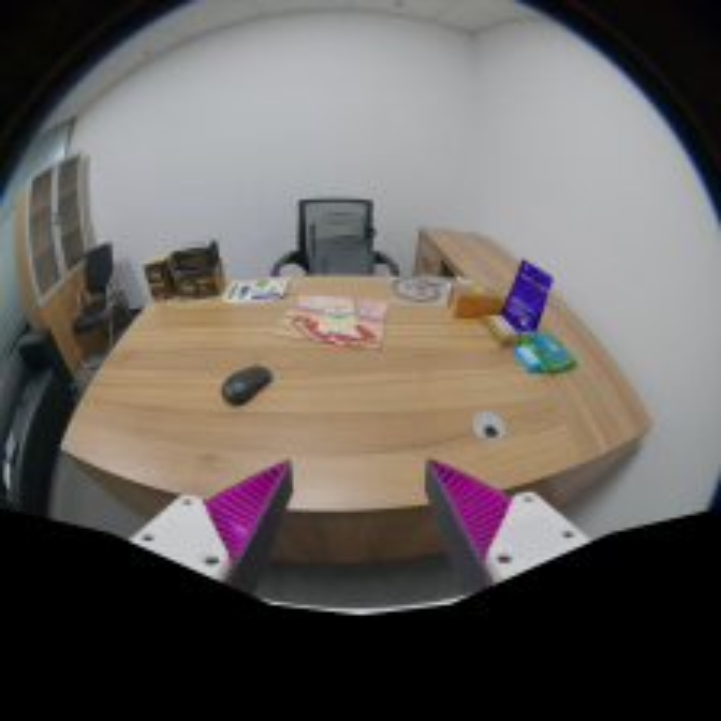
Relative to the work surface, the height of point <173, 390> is 0.0 centimeters.
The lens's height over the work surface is 40.0 centimeters.
